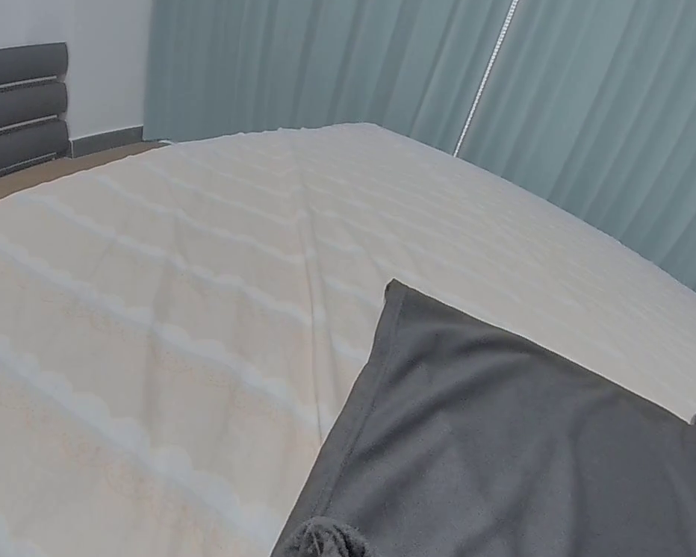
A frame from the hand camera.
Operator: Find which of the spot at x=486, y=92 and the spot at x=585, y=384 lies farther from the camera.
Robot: spot at x=486, y=92
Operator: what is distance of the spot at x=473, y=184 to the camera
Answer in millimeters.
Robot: 989
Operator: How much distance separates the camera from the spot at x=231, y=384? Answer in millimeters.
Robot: 213
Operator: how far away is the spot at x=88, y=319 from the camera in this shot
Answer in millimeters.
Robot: 224
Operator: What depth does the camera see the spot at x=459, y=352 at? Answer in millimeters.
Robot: 295
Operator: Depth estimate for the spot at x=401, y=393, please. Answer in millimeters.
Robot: 239
